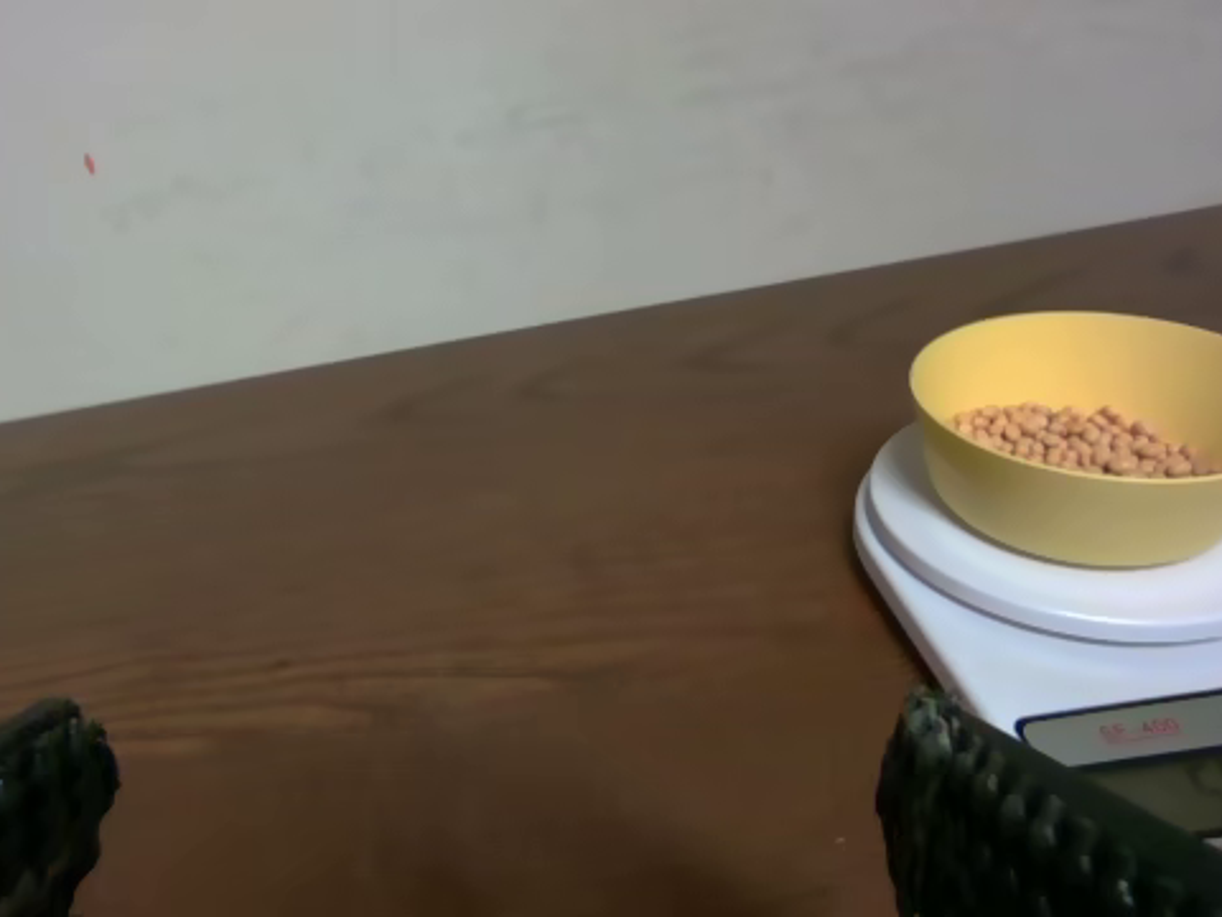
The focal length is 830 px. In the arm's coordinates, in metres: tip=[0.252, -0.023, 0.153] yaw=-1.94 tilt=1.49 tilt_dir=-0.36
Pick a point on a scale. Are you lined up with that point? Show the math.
Scale: at (1070, 599)
Going straight down, the gripper lands: below the image
Error right in the image: about 0.170 m
Error up in the image: about 0.142 m
Image right, in the arm's axes = (cos(yaw), sin(yaw)) = (cos(-1.94), sin(-1.94)) = (-0.361, -0.933)
Image up, in the arm's axes = (-sin(yaw), cos(yaw)) = (0.933, -0.361)
Move = error right * image right + error up * image up = 0.170 * (-0.361, -0.933) + 0.142 * (0.933, -0.361) = (0.071, -0.210) m
New position = tip + move = (0.252, -0.023) + (0.071, -0.210) = (0.323, -0.233) m
Length of the move = sqrt(0.071^2 + (-0.210)^2) = 0.222 m
Lined up (within 0.02 m)? 0.222 >= 0.02, so no
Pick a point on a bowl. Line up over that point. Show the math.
Bowl: at (1108, 436)
Going straight down, the gripper lands: below the image
Error right in the image: about 0.224 m
Error up in the image: about 0.216 m
Image right, in the arm's axes = (cos(yaw), sin(yaw)) = (cos(-1.94), sin(-1.94)) = (-0.361, -0.933)
Image up, in the arm's axes = (-sin(yaw), cos(yaw)) = (0.933, -0.361)
Move = error right * image right + error up * image up = 0.224 * (-0.361, -0.933) + 0.216 * (0.933, -0.361) = (0.121, -0.287) m
New position = tip + move = (0.252, -0.023) + (0.121, -0.287) = (0.373, -0.310) m
Length of the move = sqrt(0.121^2 + (-0.287)^2) = 0.311 m
Lined up before the move (within 0.02 m)? 0.311 >= 0.02, so no
